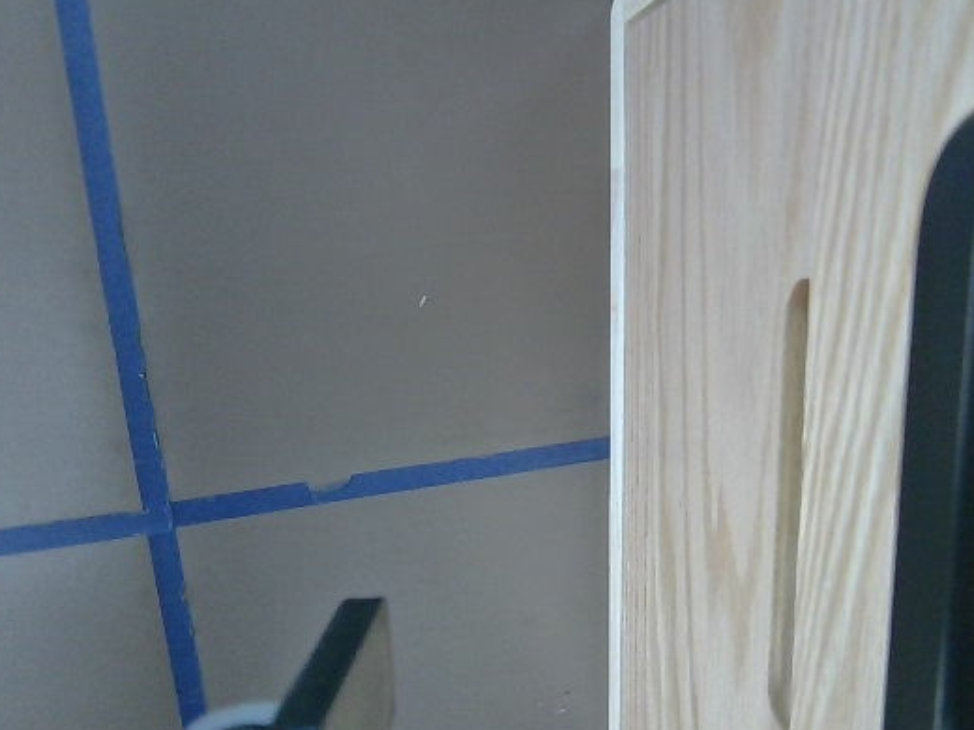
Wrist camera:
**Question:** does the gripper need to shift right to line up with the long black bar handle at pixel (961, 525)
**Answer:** yes

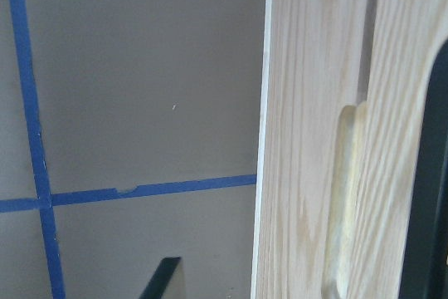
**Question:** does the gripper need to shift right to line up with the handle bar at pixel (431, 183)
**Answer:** yes

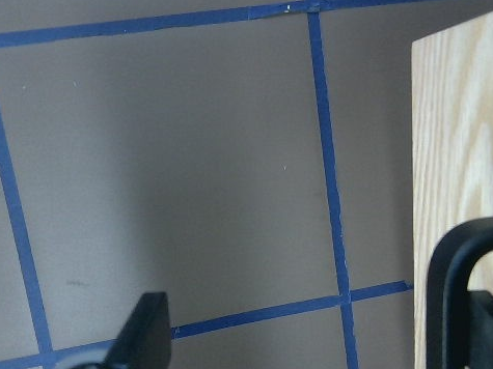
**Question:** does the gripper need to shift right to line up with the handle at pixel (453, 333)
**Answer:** yes

